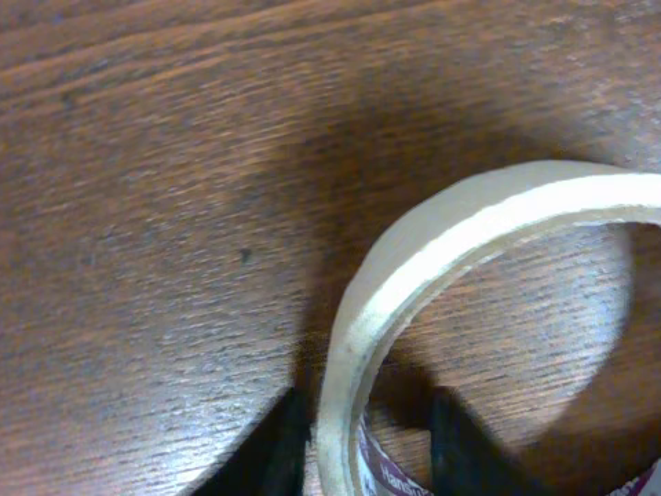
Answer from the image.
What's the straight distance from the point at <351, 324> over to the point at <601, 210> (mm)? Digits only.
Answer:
39
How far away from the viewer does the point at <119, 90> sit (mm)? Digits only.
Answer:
87
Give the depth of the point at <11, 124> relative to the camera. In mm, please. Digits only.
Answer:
91
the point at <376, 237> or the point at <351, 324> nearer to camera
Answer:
point at <351, 324>
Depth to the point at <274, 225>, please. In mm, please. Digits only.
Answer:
91
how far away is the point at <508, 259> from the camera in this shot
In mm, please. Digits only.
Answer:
88
